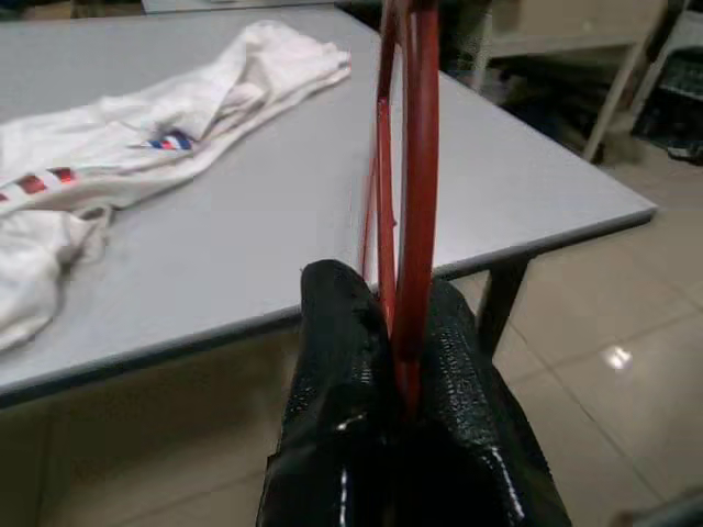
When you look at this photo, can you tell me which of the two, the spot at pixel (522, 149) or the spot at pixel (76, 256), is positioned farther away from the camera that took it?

the spot at pixel (522, 149)

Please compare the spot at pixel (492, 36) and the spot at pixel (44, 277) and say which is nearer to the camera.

the spot at pixel (44, 277)

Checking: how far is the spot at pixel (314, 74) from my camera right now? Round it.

51 centimetres

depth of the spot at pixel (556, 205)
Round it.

35 centimetres

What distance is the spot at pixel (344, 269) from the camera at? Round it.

9 centimetres

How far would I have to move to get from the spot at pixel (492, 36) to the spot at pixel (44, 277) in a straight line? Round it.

103 centimetres

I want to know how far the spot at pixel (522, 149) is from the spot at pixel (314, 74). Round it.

25 centimetres

